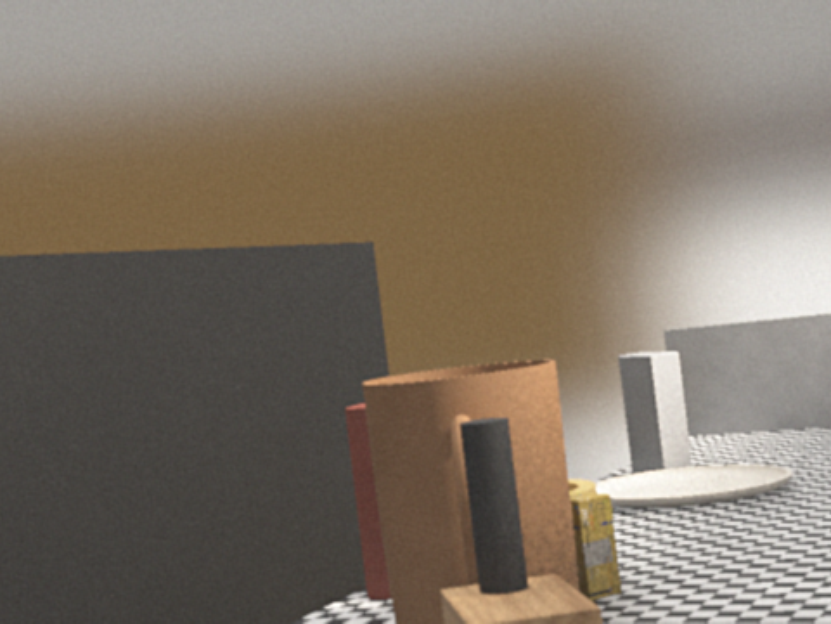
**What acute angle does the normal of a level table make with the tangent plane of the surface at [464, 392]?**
Approx. 0 degrees.

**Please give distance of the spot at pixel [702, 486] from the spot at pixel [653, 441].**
Approx. 8 centimeters.

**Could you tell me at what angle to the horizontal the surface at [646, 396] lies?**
Approx. 90 degrees.

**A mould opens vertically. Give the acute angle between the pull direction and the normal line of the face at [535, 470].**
Approx. 89 degrees.

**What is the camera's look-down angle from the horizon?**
Approx. 0 degrees.

